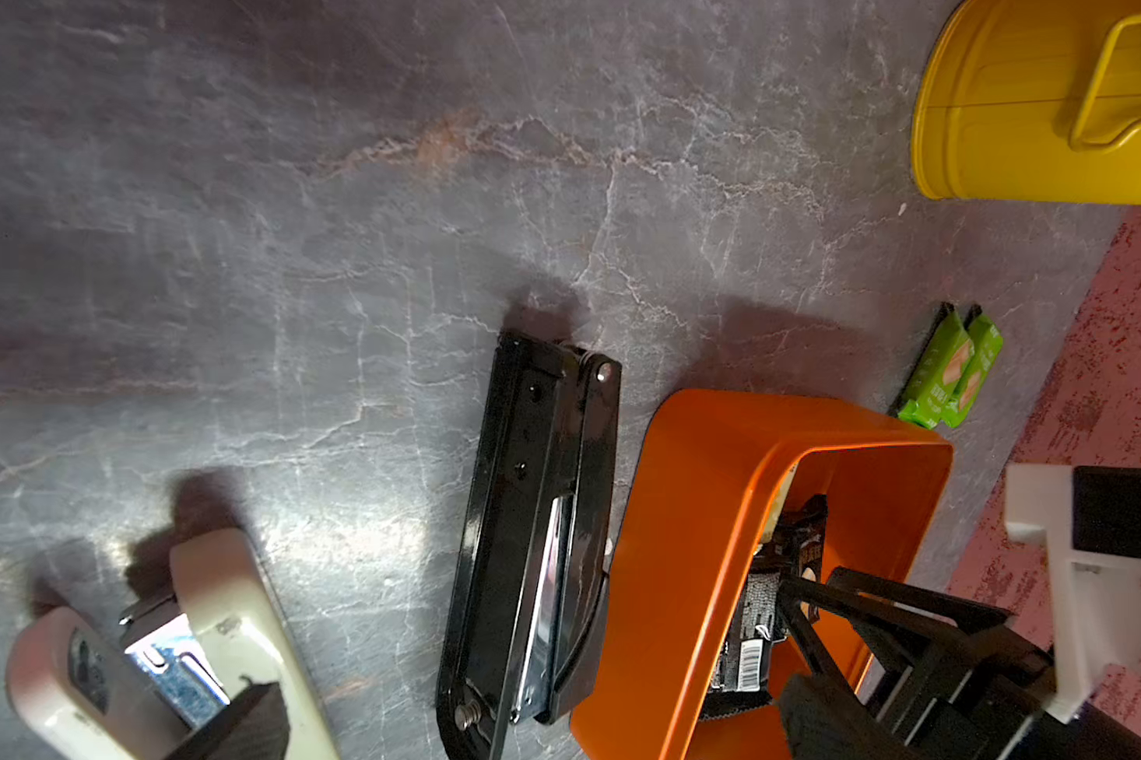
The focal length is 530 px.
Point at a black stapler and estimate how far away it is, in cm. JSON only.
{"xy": [537, 542], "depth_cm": 17.5}
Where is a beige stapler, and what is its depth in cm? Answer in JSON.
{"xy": [223, 671], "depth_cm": 12.5}
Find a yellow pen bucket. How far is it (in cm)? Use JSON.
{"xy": [1089, 83], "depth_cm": 21.1}
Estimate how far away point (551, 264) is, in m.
0.17
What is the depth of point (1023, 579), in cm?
61.3
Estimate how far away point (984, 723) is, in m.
0.19
